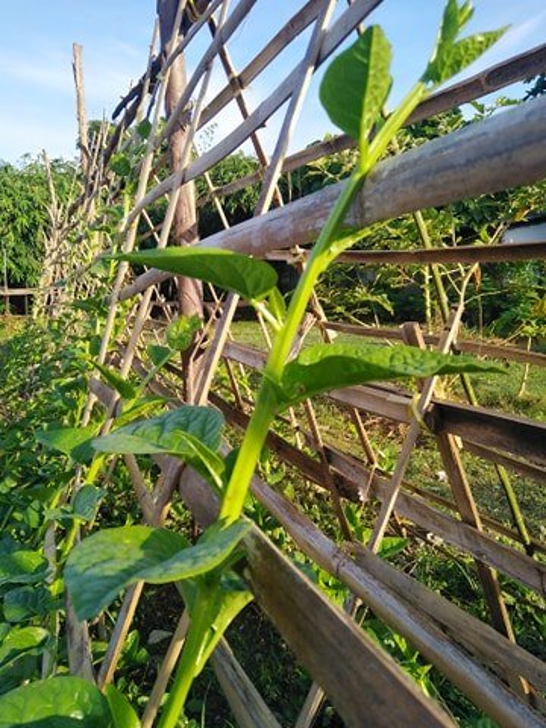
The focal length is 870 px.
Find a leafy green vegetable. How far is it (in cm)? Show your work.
Location: (364, 367)
Edges: (282, 375), (498, 367)
Size in pixels = √((498 - 282)² + (375 - 367)²) = 216 px
Actual size ≈ 9.0 cm
Depth = focal length · actual size / size in pixels = 870 · 9.0 / 216 = 36.2 cm
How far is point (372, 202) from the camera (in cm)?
42.6
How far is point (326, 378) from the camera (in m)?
0.37
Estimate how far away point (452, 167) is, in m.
0.40
